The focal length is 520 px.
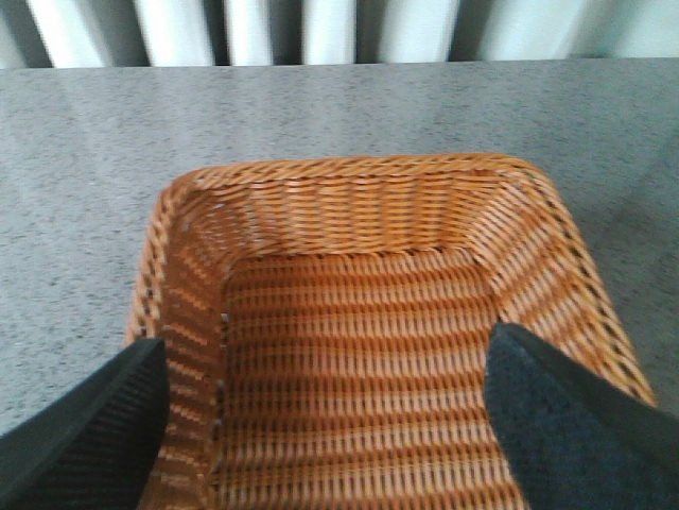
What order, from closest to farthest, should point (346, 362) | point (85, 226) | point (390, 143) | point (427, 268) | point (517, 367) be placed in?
point (517, 367)
point (346, 362)
point (427, 268)
point (85, 226)
point (390, 143)

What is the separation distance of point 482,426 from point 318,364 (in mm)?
95

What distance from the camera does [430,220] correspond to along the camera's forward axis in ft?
1.141

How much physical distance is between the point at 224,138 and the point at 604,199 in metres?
0.307

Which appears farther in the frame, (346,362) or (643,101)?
(643,101)

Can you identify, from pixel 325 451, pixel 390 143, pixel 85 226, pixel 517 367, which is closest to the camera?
pixel 517 367

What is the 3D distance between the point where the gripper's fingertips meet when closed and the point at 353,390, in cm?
18.6

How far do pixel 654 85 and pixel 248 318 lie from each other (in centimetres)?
44.1

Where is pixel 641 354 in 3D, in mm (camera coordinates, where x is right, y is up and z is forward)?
(188, -75, 329)

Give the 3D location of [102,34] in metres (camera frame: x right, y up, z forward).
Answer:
(-0.212, 0.178, 0.472)

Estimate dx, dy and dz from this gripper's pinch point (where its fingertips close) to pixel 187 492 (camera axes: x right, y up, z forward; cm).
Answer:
(-7.2, -8.9, 13.4)

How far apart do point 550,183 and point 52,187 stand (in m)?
0.354

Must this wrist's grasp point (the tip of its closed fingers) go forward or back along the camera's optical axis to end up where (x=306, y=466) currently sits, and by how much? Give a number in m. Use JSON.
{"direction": "forward", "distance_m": 0.153}

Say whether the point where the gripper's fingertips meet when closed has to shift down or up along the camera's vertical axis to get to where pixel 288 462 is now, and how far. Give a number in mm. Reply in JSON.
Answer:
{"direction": "down", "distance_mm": 84}

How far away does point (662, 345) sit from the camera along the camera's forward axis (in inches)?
13.14

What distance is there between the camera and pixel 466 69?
0.506m

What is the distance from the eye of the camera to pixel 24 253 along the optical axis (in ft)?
1.183

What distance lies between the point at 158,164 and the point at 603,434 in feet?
1.300

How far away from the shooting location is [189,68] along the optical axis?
49.3 centimetres

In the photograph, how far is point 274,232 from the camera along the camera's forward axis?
0.342m

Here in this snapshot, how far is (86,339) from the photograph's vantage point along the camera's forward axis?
1.064 feet

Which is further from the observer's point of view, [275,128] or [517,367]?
[275,128]

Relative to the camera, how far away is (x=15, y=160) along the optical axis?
41.3 cm

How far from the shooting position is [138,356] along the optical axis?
96 millimetres

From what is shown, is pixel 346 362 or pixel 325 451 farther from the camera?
pixel 346 362

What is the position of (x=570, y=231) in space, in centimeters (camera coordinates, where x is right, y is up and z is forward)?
(13.1, 0.2, 29.9)

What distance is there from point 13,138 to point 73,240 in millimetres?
129
